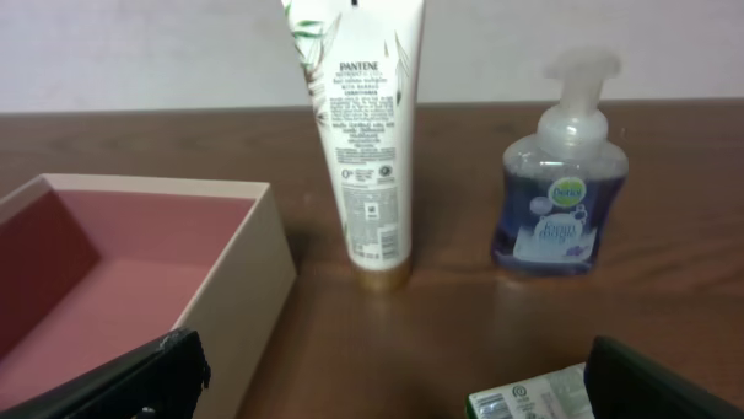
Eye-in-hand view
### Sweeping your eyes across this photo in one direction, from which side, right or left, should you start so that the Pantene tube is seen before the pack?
Left.

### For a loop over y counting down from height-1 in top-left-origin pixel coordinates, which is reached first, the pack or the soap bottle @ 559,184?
The pack.

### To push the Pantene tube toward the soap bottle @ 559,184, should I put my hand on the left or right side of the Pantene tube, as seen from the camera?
Left.

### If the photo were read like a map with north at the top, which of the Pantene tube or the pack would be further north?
The Pantene tube.

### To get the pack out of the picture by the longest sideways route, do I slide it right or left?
Left.

